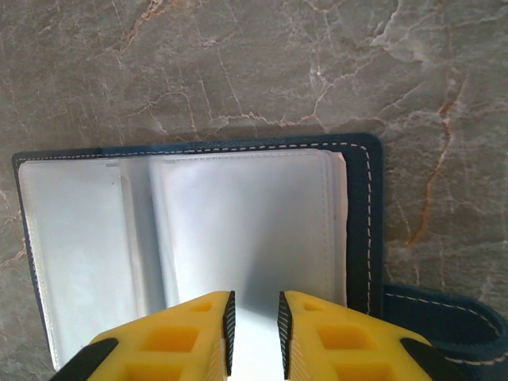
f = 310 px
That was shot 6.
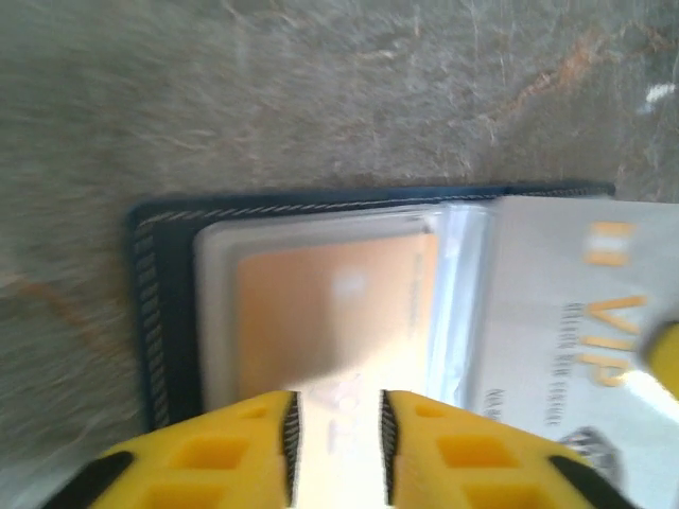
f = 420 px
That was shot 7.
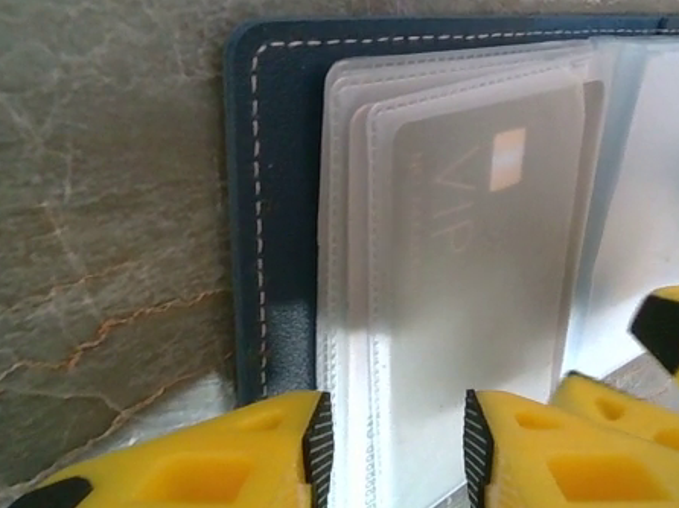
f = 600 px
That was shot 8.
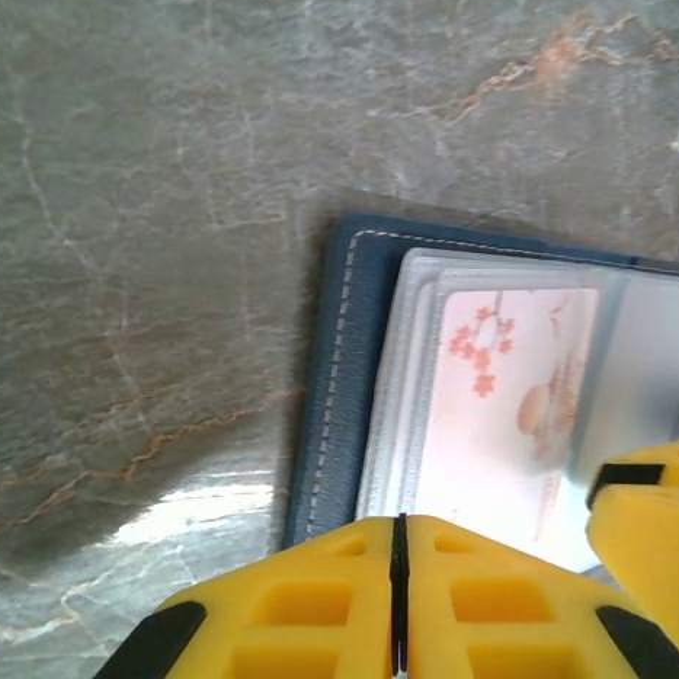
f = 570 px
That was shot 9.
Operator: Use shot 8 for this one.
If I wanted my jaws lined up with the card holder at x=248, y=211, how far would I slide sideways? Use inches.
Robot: left: 0.9in
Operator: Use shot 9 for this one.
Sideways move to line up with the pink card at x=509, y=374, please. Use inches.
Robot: right: 1.0in
